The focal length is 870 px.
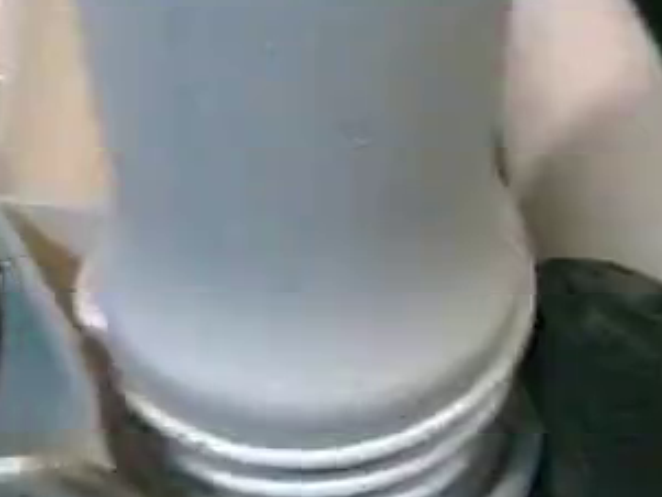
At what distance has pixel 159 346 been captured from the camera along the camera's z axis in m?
0.067

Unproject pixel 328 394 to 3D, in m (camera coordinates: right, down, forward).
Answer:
(0.000, 0.011, 0.066)

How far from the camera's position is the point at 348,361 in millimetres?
65

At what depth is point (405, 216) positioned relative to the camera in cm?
6.3

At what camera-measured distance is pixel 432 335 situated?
6.8cm

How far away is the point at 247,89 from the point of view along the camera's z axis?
0.055 m

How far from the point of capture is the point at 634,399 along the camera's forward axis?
68 mm

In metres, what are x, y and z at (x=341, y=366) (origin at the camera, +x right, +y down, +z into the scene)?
(0.001, 0.009, 0.065)

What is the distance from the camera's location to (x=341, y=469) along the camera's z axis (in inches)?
2.76

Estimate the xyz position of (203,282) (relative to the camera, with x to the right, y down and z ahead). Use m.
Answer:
(-0.009, 0.003, 0.063)

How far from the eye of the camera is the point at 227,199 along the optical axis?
0.059 metres

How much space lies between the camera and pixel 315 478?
70 millimetres
